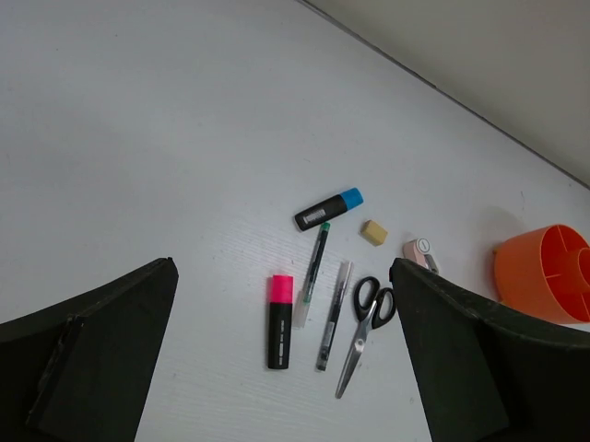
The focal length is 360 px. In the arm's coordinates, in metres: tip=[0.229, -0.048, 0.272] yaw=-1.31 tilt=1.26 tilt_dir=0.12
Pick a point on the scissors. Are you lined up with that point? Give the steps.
Scissors: at (367, 312)
Going straight down, the gripper lands at: (192, 318)
Offset right in the image ≈ 0.219 m
Offset up in the image ≈ 0.014 m
Image right, in the arm's axes = (cos(yaw), sin(yaw)) = (cos(-1.31), sin(-1.31)) = (0.258, -0.966)
Image up, in the arm's axes = (-sin(yaw), cos(yaw)) = (0.966, 0.258)
Move = offset right × image right + offset up × image up = 0.219 × (0.258, -0.966) + 0.014 × (0.966, 0.258) = (0.070, -0.208) m
Target = tip + move = (0.229, -0.048) + (0.070, -0.208) = (0.299, -0.256) m
Length of the move = √(0.070² + (-0.208)²) = 0.219 m
Lined up (within 0.02 m)? 0.219 ≥ 0.02, so no
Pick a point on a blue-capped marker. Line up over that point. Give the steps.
Blue-capped marker: at (338, 204)
Going straight down, the gripper lands at: (192, 318)
Offset right in the image ≈ 0.175 m
Offset up in the image ≈ 0.153 m
Image right, in the arm's axes = (cos(yaw), sin(yaw)) = (cos(-1.31), sin(-1.31)) = (0.258, -0.966)
Image up, in the arm's axes = (-sin(yaw), cos(yaw)) = (0.966, 0.258)
Move = offset right × image right + offset up × image up = 0.175 × (0.258, -0.966) + 0.153 × (0.966, 0.258) = (0.193, -0.130) m
Target = tip + move = (0.229, -0.048) + (0.193, -0.130) = (0.422, -0.178) m
Length of the move = √(0.193² + (-0.130)²) = 0.233 m
Lined up already (within 0.02 m)? 0.233 ≥ 0.02, so no
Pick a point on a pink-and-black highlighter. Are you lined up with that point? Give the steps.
Pink-and-black highlighter: at (281, 289)
Going straight down, the gripper lands at: (192, 318)
Offset right in the image ≈ 0.095 m
Offset up in the image ≈ 0.036 m
Image right, in the arm's axes = (cos(yaw), sin(yaw)) = (cos(-1.31), sin(-1.31)) = (0.258, -0.966)
Image up, in the arm's axes = (-sin(yaw), cos(yaw)) = (0.966, 0.258)
Move = offset right × image right + offset up × image up = 0.095 × (0.258, -0.966) + 0.036 × (0.966, 0.258) = (0.059, -0.082) m
Target = tip + move = (0.229, -0.048) + (0.059, -0.082) = (0.288, -0.130) m
Length of the move = √(0.059² + (-0.082)²) = 0.101 m
Lined up (within 0.02 m)? 0.101 ≥ 0.02, so no
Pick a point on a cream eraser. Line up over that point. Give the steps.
Cream eraser: at (371, 230)
Going straight down, the gripper lands at: (192, 318)
Offset right in the image ≈ 0.230 m
Offset up in the image ≈ 0.125 m
Image right, in the arm's axes = (cos(yaw), sin(yaw)) = (cos(-1.31), sin(-1.31)) = (0.258, -0.966)
Image up, in the arm's axes = (-sin(yaw), cos(yaw)) = (0.966, 0.258)
Move = offset right × image right + offset up × image up = 0.230 × (0.258, -0.966) + 0.125 × (0.966, 0.258) = (0.180, -0.190) m
Target = tip + move = (0.229, -0.048) + (0.180, -0.190) = (0.409, -0.238) m
Length of the move = √(0.180² + (-0.190)²) = 0.262 m
Lined up already (within 0.02 m)? 0.262 ≥ 0.02, so no
